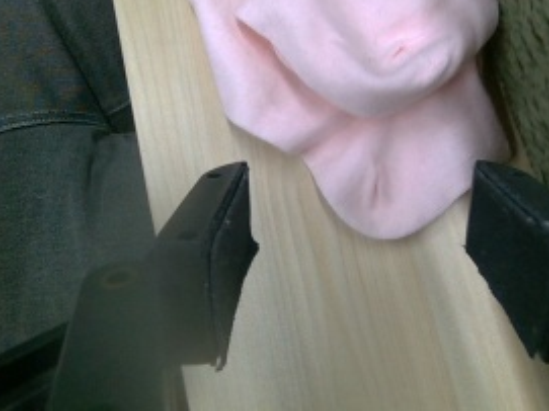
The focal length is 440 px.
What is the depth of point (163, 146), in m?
0.205
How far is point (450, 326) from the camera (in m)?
0.169
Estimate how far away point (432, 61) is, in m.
0.152
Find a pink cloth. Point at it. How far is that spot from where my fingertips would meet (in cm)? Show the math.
Where the fingertips would meet: at (356, 193), depth: about 11.2 cm
Pink cloth: at (347, 25), depth: about 16.9 cm
Forward = object depth - fingertip depth = 16.9 - 11.2 = 5.7 cm
Right of the fingertips: about 0.1 cm
Down from the fingertips: about -6.1 cm
Distance = sqrt(forward^2 + right^2 + down^2) = sqrt(5.7^2 + 0.1^2 + (-6.1)^2) = 8.3 cm
